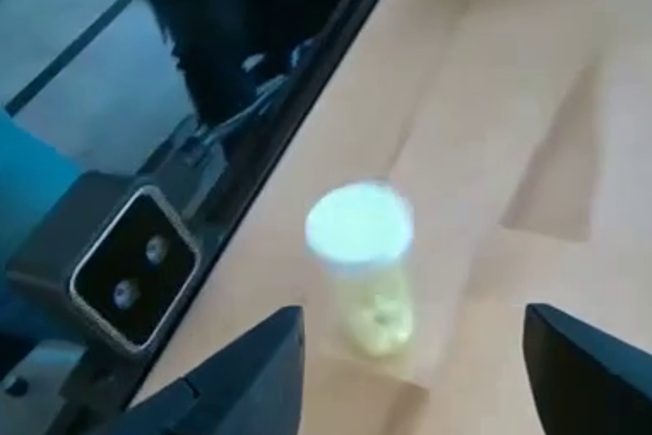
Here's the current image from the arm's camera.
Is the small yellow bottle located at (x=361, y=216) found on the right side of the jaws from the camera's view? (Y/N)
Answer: N.
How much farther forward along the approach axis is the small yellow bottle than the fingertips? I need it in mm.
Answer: 44 millimetres.
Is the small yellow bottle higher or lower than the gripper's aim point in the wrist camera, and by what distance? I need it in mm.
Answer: 8 millimetres up.
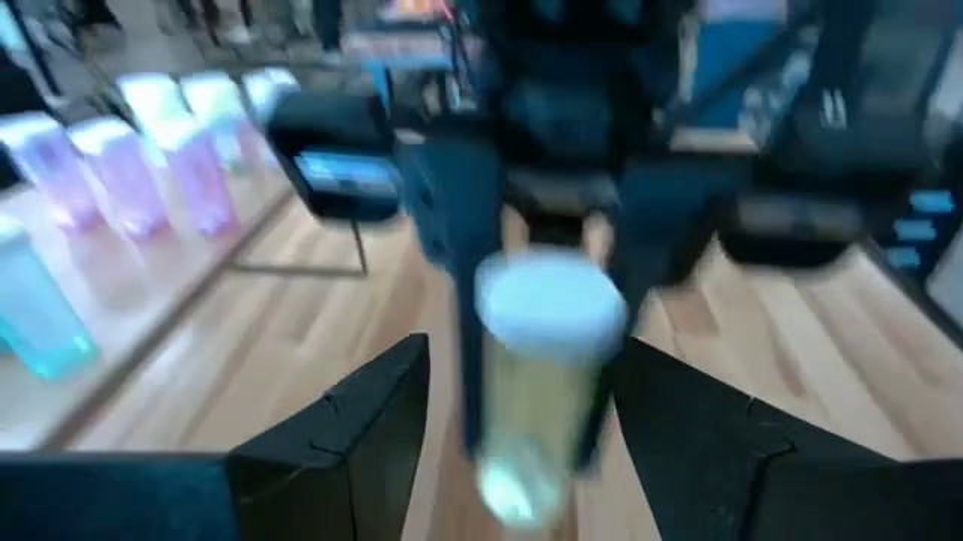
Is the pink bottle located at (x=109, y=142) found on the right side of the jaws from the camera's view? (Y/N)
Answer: N.
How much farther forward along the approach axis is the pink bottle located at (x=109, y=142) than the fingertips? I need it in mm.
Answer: 160 millimetres.
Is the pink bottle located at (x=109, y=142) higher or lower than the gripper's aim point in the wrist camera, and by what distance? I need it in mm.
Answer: 35 millimetres up.
